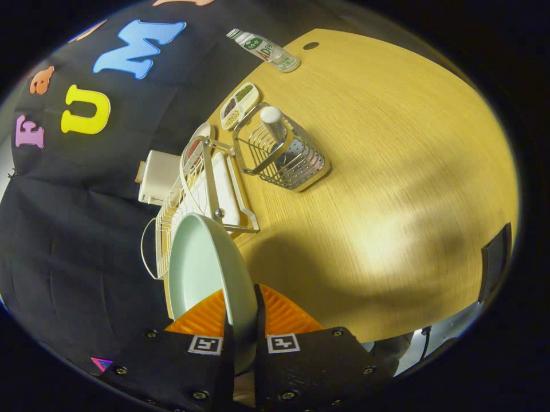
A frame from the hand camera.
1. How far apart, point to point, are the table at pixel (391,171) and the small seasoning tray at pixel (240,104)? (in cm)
~43.5 cm
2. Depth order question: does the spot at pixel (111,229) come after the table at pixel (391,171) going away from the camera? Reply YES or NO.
YES
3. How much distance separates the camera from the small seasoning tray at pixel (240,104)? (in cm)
~43.7 cm
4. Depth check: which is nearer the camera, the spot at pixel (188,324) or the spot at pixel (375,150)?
the spot at pixel (188,324)
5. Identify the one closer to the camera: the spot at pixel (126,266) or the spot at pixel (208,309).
the spot at pixel (208,309)
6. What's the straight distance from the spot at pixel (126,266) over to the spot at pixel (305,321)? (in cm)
~104.0 cm
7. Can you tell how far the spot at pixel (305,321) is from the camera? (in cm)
~8.6 cm
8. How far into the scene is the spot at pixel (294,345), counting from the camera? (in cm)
~6.0 cm
